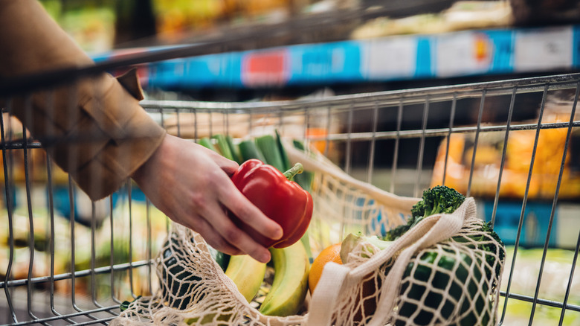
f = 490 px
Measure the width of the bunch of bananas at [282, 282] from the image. 9.7 cm.
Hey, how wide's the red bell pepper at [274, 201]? 9.0 cm.
